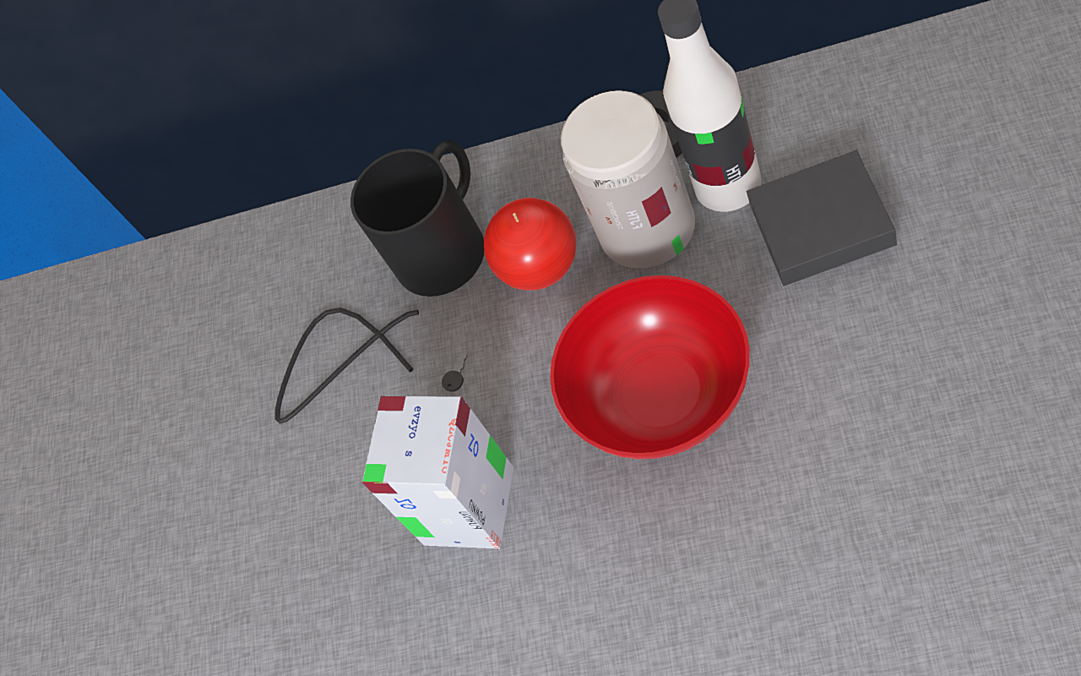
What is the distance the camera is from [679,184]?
1153mm

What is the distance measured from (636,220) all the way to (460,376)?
0.686 feet

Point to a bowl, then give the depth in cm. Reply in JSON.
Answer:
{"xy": [650, 367], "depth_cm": 115.8}

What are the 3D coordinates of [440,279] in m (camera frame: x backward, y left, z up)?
(-1.238, 0.090, 0.053)

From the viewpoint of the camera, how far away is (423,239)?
1186 mm

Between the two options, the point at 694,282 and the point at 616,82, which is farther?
the point at 616,82

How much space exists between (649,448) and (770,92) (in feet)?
1.217

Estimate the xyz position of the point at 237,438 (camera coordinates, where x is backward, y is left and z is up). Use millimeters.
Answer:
(-1246, 273, -91)

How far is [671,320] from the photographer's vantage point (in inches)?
45.57

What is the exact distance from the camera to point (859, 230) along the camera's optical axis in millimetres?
1141

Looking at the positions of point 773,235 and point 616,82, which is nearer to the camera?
point 773,235

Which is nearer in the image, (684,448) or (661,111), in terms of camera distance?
(684,448)

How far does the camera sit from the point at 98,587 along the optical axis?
3.973ft

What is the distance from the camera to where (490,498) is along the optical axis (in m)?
1.098

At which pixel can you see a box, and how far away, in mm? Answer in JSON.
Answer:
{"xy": [439, 471], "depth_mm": 1013}

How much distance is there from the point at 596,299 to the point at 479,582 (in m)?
0.250

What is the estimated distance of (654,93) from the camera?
1278 mm

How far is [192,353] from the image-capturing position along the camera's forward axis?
1.308 metres

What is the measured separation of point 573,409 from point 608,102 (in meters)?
0.250
